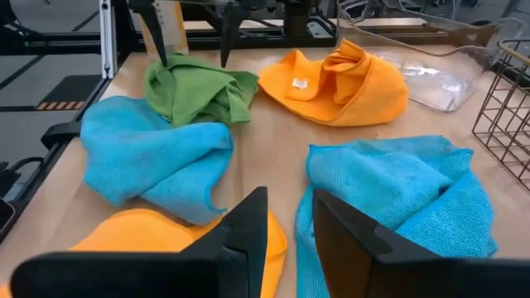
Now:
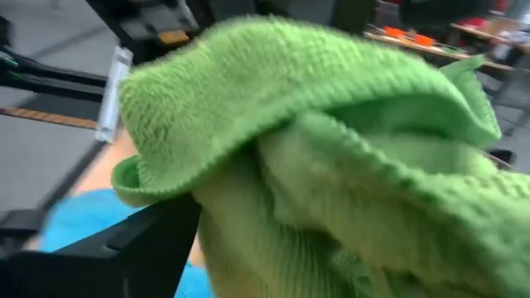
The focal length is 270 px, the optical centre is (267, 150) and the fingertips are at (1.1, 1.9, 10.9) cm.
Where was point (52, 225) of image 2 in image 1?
[85, 121]
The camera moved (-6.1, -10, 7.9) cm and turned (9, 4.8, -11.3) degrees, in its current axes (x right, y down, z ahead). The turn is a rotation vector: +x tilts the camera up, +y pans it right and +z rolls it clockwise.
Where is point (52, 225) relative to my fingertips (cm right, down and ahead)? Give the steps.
Same point in image 1: (85, 121)
Lens distortion: small
Corrected for the turn = (85, 121) rotated by (-9, -4.8, 11.3) degrees = (59, 124)
Shift in y = 124 - 225 = -101 px
Pixels from centre = 124 - 150 = -26 px
Depth = (focal length · move down - pixels from centre · move ahead) / shift = (270 · (-10) - (-26) · 7.9) / (-101) = (-2700 - (-205.4)) / (-101) = -2494.6 / (-101) = 24.7 cm
Right of the camera ≈ -19.9 cm
Down from the camera ≈ 7.0 cm
Offset = (right, down, depth) - fingertips = (-19.9, 7.0, 24.7) - (1.1, 1.9, 10.9) = (-21.0, 5.1, 13.8) cm
Is that point where the fingertips would close? no
